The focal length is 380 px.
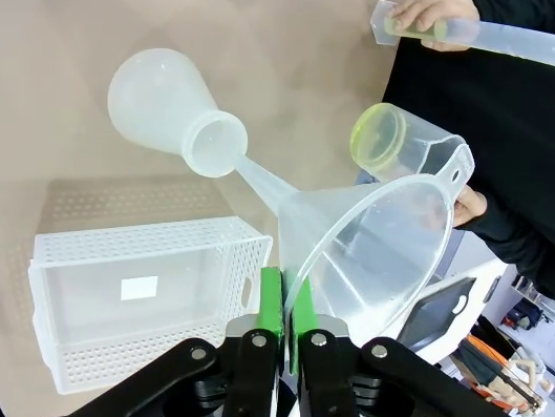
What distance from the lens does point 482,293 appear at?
146.5cm

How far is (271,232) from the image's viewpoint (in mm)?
567

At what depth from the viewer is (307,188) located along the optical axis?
56.9 cm

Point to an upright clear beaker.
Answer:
(417, 150)

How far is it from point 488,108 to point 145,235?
49.1cm

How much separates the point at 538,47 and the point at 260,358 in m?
0.39

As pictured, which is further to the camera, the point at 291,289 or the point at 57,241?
the point at 57,241

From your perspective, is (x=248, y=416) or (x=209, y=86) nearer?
(x=248, y=416)

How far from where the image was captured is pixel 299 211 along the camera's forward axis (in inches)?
5.97

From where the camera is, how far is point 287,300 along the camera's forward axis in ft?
0.41

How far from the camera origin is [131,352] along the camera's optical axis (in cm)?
48.7

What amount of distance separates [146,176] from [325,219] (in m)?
0.33

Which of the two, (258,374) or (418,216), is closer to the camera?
(258,374)

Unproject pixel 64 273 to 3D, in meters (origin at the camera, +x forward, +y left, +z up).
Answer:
(0.406, 0.258, -0.081)

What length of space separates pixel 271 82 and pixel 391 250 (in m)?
0.33

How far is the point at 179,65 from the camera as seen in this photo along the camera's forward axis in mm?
334

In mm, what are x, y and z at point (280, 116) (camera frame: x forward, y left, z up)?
(480, -4, 119)

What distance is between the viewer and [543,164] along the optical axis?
16.95 inches
